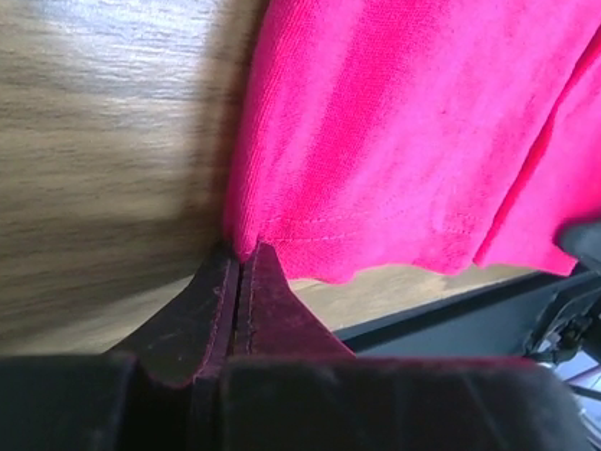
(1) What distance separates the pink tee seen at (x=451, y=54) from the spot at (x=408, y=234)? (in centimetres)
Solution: Best guess: 6.3 cm.
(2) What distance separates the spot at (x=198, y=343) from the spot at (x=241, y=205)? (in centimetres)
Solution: Best guess: 5.2 cm.
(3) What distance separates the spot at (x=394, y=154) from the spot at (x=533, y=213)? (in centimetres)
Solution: Best guess: 11.2 cm.
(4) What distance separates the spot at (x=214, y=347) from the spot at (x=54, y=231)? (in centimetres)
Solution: Best guess: 5.1 cm.
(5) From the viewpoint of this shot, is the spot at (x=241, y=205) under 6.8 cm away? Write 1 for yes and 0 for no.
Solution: 0
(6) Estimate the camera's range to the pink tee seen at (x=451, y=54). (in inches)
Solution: About 5.8 in.
